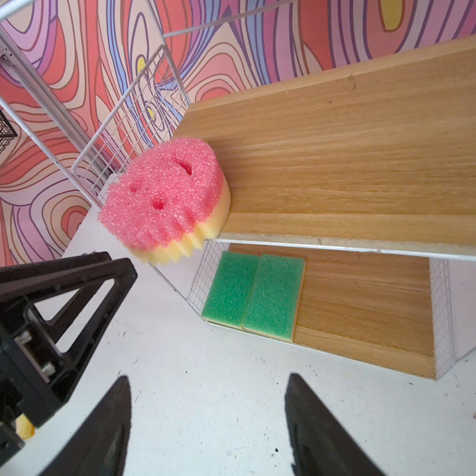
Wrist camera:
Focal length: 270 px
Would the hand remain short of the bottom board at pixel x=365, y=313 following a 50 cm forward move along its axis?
no
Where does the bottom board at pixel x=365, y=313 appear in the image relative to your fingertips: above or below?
above
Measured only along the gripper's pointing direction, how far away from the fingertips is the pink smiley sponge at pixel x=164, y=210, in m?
0.122 m
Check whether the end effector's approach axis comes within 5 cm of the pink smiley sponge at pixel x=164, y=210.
yes
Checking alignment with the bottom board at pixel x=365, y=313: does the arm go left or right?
right
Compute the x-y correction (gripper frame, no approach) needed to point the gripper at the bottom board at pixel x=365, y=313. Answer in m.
right by 0.211 m, then down by 0.154 m
